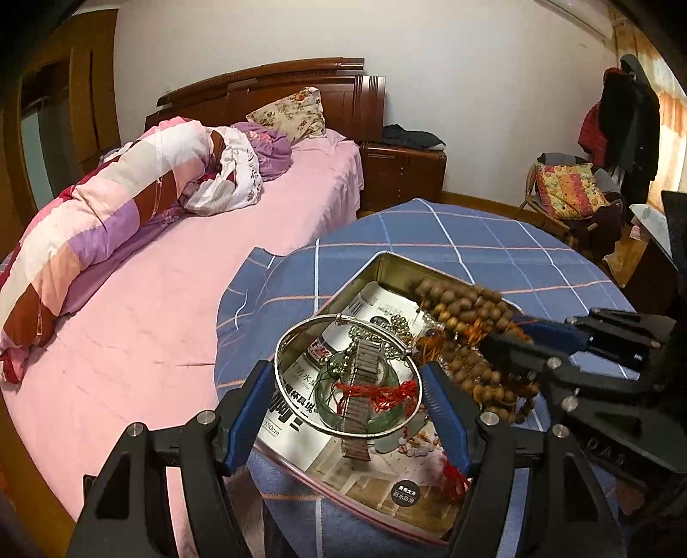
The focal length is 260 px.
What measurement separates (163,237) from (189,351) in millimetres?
477

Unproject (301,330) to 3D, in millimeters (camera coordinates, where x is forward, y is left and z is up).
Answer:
(172, 29, -22)

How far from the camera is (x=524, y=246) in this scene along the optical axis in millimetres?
353

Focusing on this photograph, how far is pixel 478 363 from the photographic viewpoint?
0.432 feet

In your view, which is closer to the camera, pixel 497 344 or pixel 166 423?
pixel 497 344

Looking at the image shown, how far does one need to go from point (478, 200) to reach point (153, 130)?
2.17 meters

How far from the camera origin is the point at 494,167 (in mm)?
1663

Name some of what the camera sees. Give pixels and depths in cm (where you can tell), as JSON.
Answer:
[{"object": "pink bed", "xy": [163, 301], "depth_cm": 45.0}, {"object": "silver bangle", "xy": [301, 333]}]

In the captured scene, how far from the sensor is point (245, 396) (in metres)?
0.09

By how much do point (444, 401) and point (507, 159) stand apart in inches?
87.94

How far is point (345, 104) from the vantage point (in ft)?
4.46

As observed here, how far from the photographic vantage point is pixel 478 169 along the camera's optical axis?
1.71 meters

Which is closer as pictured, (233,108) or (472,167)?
(233,108)

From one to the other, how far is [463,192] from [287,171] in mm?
1486

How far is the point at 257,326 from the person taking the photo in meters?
0.24

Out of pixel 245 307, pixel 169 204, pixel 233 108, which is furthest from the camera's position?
pixel 233 108

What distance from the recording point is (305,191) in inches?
34.11

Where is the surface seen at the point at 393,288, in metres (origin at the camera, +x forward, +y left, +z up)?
(0.272, -0.049, 0.009)
